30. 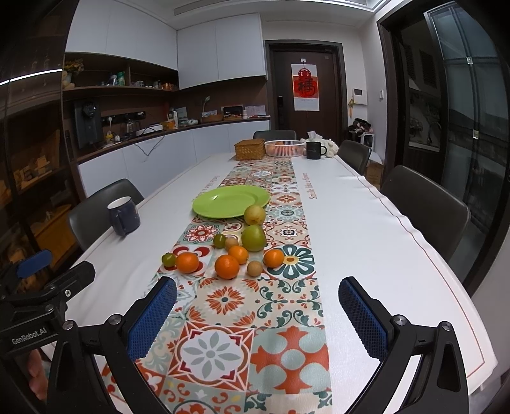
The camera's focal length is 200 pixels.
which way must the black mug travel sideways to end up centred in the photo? Right
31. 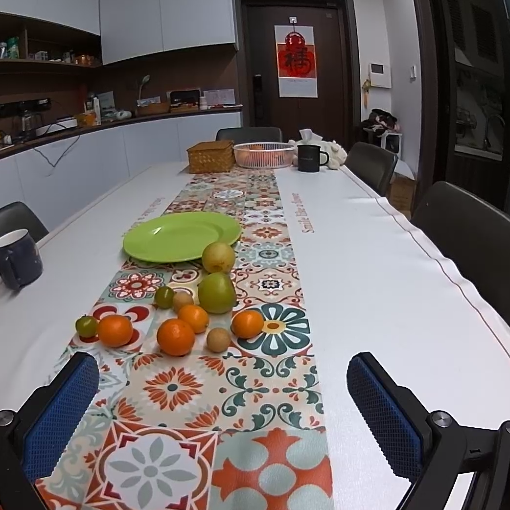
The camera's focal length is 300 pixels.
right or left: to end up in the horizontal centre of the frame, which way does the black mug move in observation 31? Right
